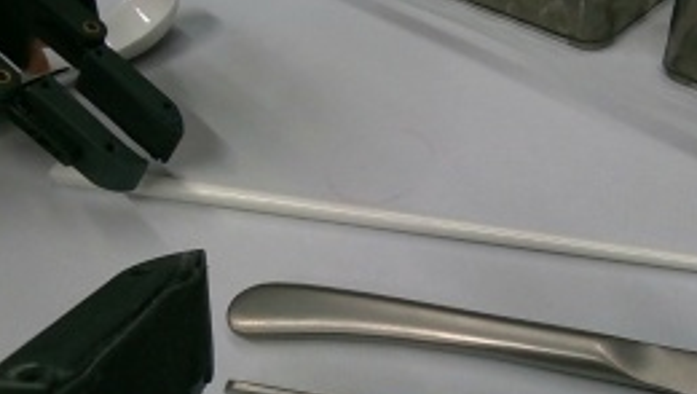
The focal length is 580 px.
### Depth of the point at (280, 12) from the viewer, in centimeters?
31

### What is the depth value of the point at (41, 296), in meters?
0.21

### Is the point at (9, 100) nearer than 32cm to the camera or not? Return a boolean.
True

